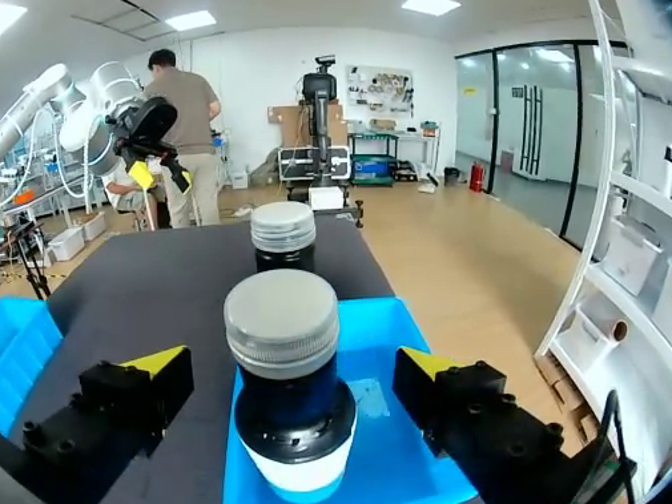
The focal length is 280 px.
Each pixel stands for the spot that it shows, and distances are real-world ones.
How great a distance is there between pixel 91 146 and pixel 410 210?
292.8 cm

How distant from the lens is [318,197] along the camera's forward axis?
8.230ft

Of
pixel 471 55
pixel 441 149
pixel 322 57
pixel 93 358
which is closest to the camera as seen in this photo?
pixel 93 358

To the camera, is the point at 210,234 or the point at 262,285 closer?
the point at 262,285

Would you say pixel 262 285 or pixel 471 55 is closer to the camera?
pixel 262 285

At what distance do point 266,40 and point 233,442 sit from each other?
4.58 metres

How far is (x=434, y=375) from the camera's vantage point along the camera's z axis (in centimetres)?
8.3

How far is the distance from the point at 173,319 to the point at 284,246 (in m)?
0.30

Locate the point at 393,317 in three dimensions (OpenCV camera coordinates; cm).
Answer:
(6.5, 7.3, 30.7)

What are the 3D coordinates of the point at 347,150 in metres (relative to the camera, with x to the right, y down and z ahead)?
(0.174, -1.309, 3.493)

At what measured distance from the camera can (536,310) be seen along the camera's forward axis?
1490 millimetres

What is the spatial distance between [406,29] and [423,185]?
255.9 centimetres

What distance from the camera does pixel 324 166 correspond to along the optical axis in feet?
8.14

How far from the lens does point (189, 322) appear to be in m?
0.36

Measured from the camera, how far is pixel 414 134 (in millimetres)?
4114

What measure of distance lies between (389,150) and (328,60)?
7.317 feet

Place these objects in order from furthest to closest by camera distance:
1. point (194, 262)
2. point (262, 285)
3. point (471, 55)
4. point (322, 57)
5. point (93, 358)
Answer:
point (471, 55) → point (322, 57) → point (194, 262) → point (93, 358) → point (262, 285)

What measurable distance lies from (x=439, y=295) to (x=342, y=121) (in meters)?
2.60

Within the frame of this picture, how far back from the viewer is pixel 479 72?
10.794 ft

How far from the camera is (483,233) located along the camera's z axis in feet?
8.25

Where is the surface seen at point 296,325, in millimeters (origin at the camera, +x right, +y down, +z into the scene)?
(-11, 21, 80)

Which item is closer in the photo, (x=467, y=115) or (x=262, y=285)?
(x=262, y=285)

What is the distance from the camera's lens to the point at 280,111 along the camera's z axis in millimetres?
3574
